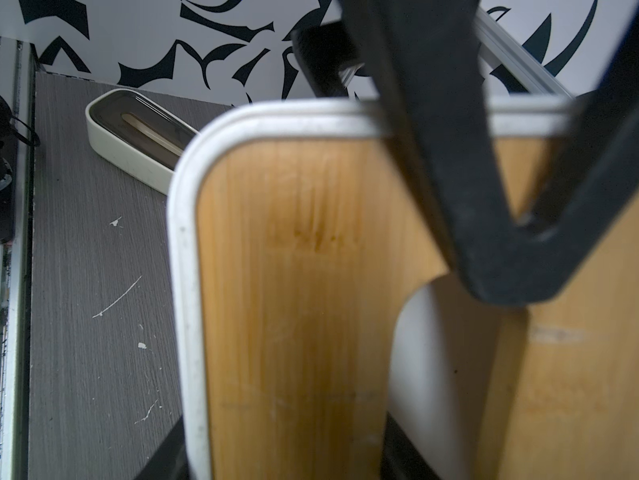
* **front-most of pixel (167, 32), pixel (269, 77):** pixel (167, 32)
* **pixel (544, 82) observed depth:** 20.0 inches
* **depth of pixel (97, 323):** 13.0 inches
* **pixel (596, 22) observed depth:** 18.5 inches
